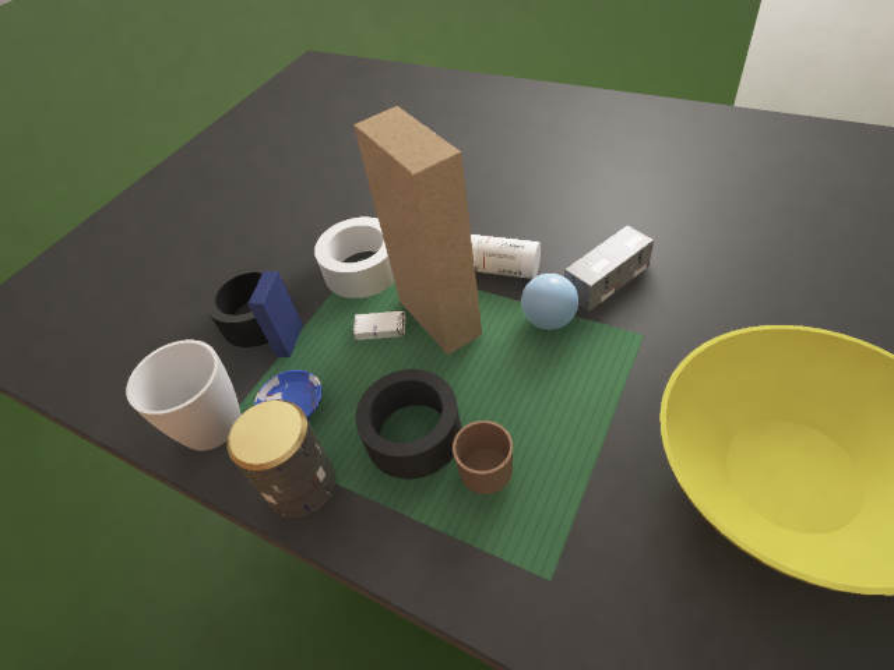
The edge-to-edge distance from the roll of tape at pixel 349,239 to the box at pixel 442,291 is 3.3 cm.
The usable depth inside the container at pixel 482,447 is 4.6 cm.
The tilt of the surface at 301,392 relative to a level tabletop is 0°.
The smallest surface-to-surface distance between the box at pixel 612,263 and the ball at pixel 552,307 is 1.0 cm.
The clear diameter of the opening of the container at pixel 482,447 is 5.2 cm.
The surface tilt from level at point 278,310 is 90°.
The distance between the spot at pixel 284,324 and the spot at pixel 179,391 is 13.9 cm.
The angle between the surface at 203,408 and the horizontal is 87°.
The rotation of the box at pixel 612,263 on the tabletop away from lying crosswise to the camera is 39°.
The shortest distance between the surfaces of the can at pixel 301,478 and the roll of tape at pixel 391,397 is 3.7 cm.
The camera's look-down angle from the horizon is 49°.
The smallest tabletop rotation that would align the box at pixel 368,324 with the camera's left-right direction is 0°.
